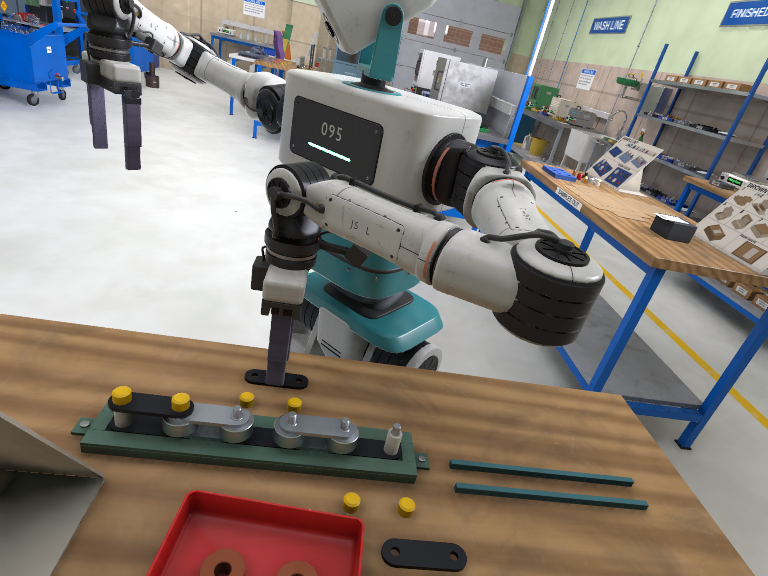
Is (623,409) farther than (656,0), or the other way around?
(656,0)

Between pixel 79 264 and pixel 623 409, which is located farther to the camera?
pixel 79 264

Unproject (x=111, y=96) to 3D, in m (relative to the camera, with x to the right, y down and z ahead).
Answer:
(-3.648, -2.563, 6.229)

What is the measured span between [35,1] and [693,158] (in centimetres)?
837.3

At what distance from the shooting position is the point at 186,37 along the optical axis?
103.7 cm

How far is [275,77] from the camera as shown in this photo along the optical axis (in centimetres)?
94.3

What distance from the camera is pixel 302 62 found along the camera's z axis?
591.5 centimetres

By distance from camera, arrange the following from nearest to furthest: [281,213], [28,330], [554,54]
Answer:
[281,213] < [28,330] < [554,54]

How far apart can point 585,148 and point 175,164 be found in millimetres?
4827

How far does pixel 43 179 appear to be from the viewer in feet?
11.006

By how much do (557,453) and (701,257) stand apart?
1.491m

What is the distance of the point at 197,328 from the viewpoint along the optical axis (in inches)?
86.32

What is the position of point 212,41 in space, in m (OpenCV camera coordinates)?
(-3.259, -4.684, 8.842)

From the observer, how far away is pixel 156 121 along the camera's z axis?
5529 mm

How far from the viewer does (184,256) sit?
2.778 m

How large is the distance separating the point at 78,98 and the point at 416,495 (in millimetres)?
6944

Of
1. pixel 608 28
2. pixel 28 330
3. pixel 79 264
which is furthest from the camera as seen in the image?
pixel 608 28

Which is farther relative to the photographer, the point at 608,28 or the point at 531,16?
the point at 531,16

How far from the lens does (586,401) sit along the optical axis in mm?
792

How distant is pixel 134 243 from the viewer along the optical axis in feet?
9.166

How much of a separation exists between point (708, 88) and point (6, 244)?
5571mm

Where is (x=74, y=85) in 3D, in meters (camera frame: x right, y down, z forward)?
(-4.233, -2.770, 6.365)

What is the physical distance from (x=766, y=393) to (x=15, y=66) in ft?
23.095
